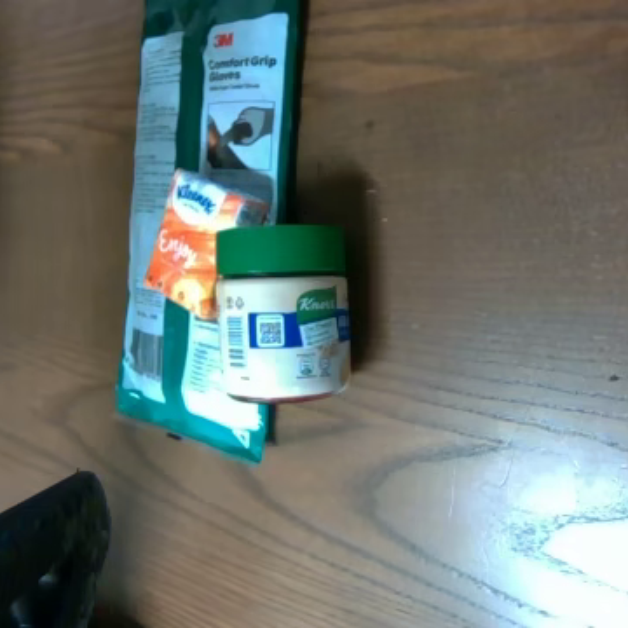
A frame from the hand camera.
- What up/down adjustment of the end effector, in its own frame, centers it on the package at (222,44)?
- 77 millimetres up
- What distance along the pointing axis separates the jaws from the jar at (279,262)?
- around 178 millimetres
- Along the approach vector, what's the offset from the TCP to the package at (222,44)?
- around 297 millimetres
- What lateral correction lines the TCP up with the package at (222,44)?
- 97 millimetres left
- If the gripper were to line up with the jar, would it shift left or right?
- left
